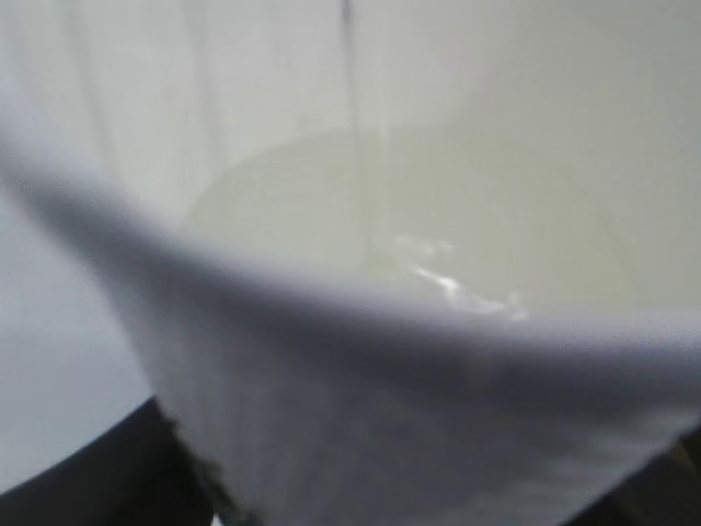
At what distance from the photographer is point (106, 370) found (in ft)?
1.15

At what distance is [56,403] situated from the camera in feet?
1.04

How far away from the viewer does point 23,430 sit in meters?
0.30

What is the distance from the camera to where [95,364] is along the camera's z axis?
352mm

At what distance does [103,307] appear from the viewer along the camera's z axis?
390mm

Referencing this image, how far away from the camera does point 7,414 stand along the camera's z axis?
0.999ft

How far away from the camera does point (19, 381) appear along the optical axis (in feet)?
1.06

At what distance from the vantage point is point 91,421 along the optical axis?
322mm

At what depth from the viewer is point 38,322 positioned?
361 mm
